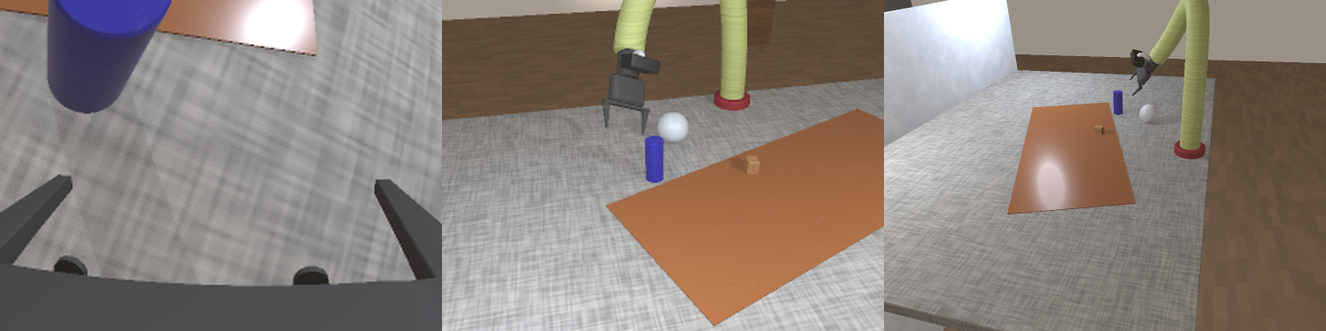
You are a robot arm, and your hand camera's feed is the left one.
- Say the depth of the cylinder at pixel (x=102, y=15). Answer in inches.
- 4.3in.
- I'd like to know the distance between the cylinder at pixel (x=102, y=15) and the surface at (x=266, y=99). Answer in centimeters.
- 12.3cm.
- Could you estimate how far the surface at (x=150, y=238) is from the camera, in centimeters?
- 19.0cm.
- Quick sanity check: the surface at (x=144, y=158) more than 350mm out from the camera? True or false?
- False.
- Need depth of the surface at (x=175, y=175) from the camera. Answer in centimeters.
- 19.8cm.
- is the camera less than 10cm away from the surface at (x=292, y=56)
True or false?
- False.
